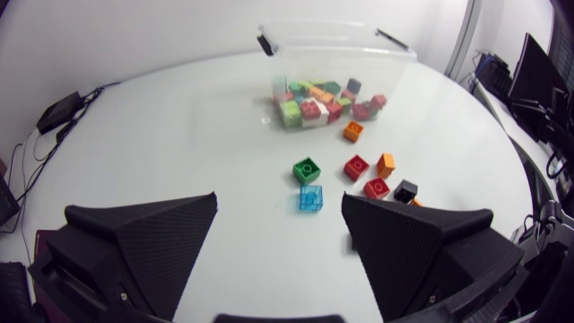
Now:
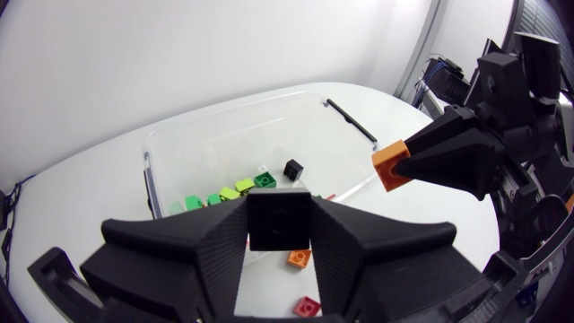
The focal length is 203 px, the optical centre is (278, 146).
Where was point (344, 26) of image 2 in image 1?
[400, 8]
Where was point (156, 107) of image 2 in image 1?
[249, 42]
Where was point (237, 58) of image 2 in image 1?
[315, 17]
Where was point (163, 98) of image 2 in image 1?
[256, 36]
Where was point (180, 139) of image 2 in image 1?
[282, 31]
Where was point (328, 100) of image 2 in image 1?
[379, 30]
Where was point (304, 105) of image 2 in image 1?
[363, 34]
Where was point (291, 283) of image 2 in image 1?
[345, 150]
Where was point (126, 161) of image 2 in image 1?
[221, 71]
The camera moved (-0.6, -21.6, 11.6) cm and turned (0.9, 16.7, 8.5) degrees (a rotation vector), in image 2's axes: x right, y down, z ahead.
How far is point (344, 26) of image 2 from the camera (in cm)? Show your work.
Match in image 1: (400, 8)
Lens distortion: too large to triangulate
Depth by eye ≈ 64.4 cm
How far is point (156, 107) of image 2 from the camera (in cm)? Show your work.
Match in image 1: (249, 42)
Lens distortion: too large to triangulate
Depth by eye ≈ 46.9 cm
